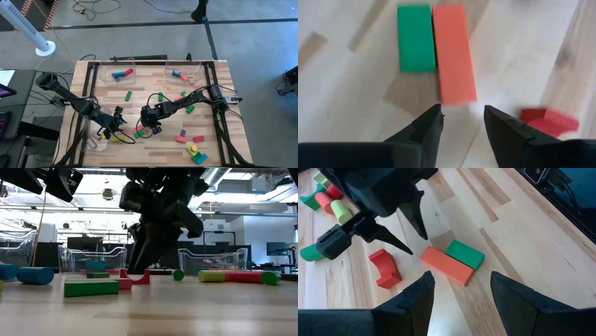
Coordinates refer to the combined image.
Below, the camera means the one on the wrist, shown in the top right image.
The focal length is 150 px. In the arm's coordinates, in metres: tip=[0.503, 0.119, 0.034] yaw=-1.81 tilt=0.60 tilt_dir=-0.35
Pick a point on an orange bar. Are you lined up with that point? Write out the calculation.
Orange bar: at (454, 53)
Spot straight below the gripper: (458, 112)
Offset right in the image ≈ -0.006 m
Offset up in the image ≈ 0.049 m
Image right, in the arm's axes = (cos(yaw), sin(yaw)) = (cos(-1.81), sin(-1.81)) = (-0.237, -0.972)
Image up, in the arm's axes = (-sin(yaw), cos(yaw)) = (0.972, -0.237)
Move = offset right · image right + offset up · image up = -0.006 · (-0.237, -0.972) + 0.049 · (0.972, -0.237) = (0.049, -0.006) m
Target = tip + move = (0.503, 0.119) + (0.049, -0.006) = (0.552, 0.113) m
Length of the move = √(0.049² + (-0.006)²) = 0.049 m
Lined up (within 0.02 m)? 0.049 ≥ 0.02, so no
